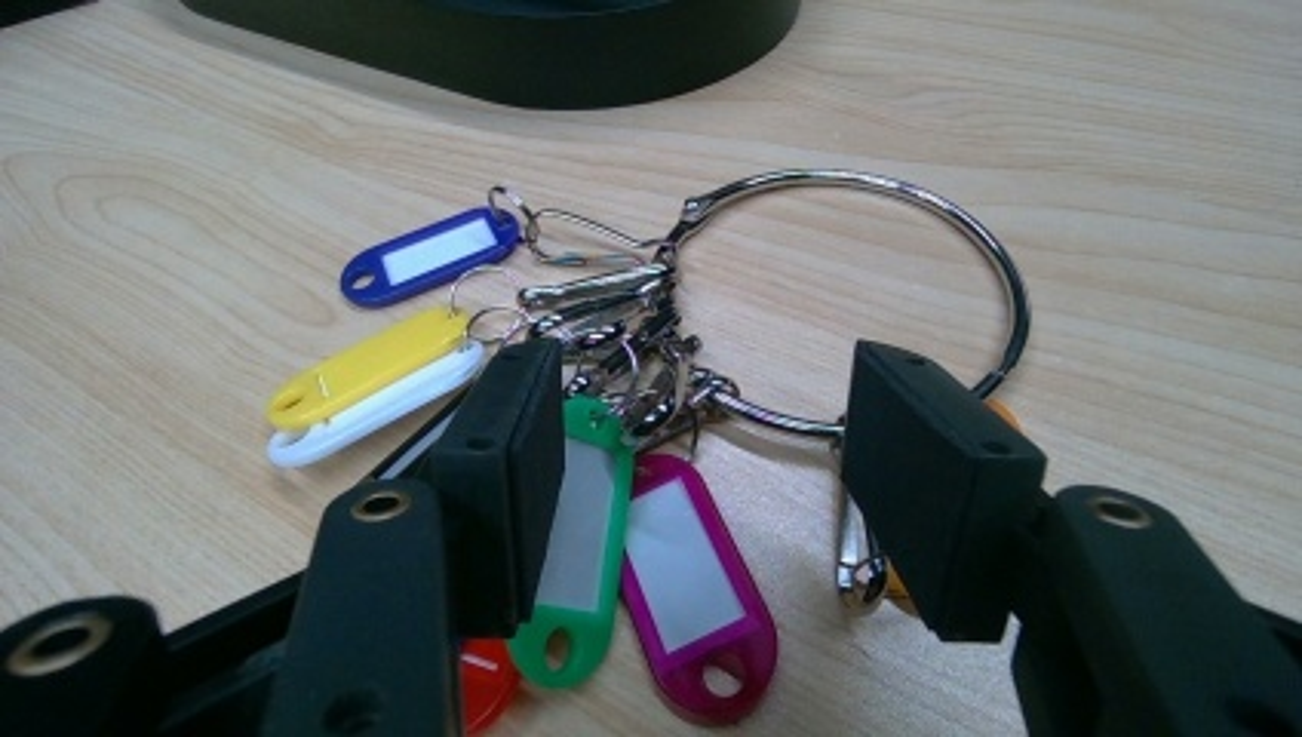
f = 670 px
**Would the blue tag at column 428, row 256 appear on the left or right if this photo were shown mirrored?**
right

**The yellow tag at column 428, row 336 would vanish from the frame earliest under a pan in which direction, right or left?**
right

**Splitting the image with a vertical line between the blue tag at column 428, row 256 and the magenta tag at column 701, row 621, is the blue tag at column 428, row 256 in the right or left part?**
left

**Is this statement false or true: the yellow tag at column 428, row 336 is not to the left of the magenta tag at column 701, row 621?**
false

